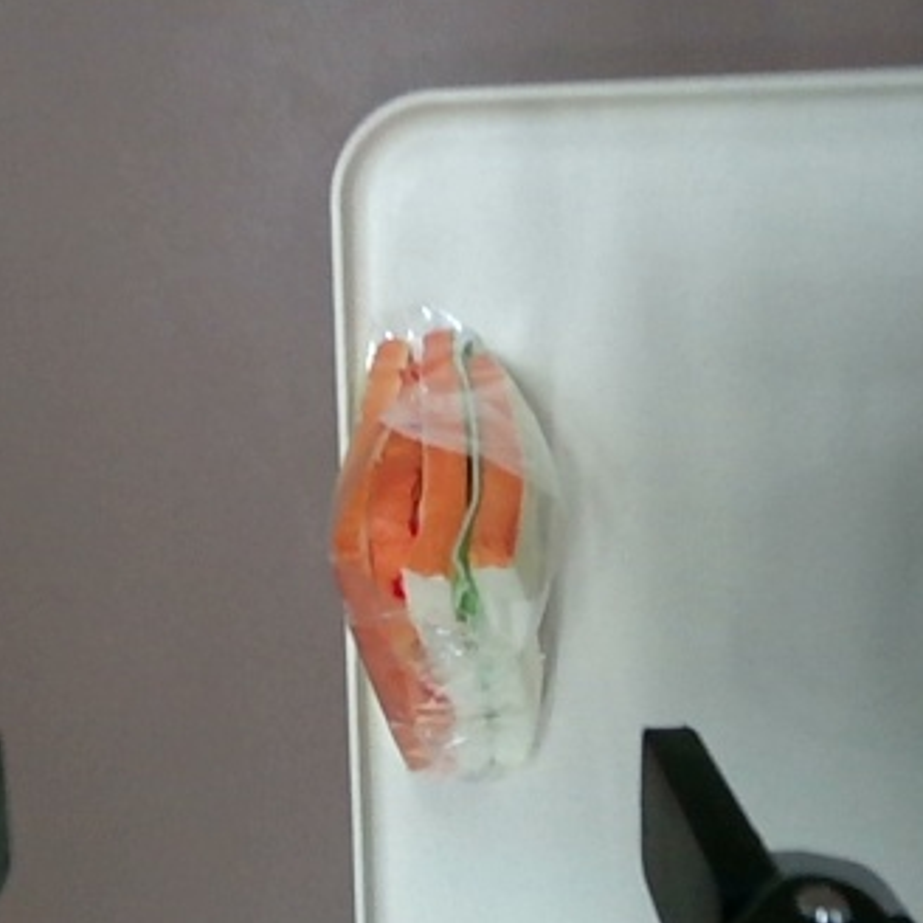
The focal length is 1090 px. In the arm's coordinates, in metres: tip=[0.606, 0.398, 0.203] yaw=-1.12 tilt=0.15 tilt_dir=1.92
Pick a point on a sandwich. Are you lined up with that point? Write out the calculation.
Sandwich: pixel (451, 567)
Going straight down, the gripper lands at: (443, 513)
Error right in the image ≈ 0.002 m
Error up in the image ≈ -0.014 m
Image right, in the arm's axes = (cos(yaw), sin(yaw)) = (cos(-1.12), sin(-1.12)) = (0.436, -0.900)
Image up, in the arm's axes = (-sin(yaw), cos(yaw)) = (0.900, 0.436)
Move = error right × image right + error up × image up = 0.002 × (0.436, -0.900) + (-0.014) × (0.900, 0.436) = (-0.012, -0.008) m
Goal = tip + move = (0.606, 0.398) + (-0.012, -0.008) = (0.594, 0.390) m
Distance to move = √((-0.012)² + (-0.008)²) = 0.014 m
Lined up (within 0.02 m)? 0.014 < 0.02, so yes
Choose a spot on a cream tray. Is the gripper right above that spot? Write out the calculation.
Cream tray: pixel (814, 423)
Going straight down, the gripper lands at: (443, 513)
Error right in the image ≈ 0.109 m
Error up in the image ≈ 0.010 m
Image right, in the arm's axes = (cos(yaw), sin(yaw)) = (cos(-1.12), sin(-1.12)) = (0.436, -0.900)
Image up, in the arm's axes = (-sin(yaw), cos(yaw)) = (0.900, 0.436)
Move = error right × image right + error up × image up = 0.109 × (0.436, -0.900) + 0.010 × (0.900, 0.436) = (0.057, -0.094) m
Goal = tip + move = (0.606, 0.398) + (0.057, -0.094) = (0.663, 0.304) m
Distance to move = √(0.057² + (-0.094)²) = 0.110 m
Lined up (within 0.02 m)? 0.110 ≥ 0.02, so no
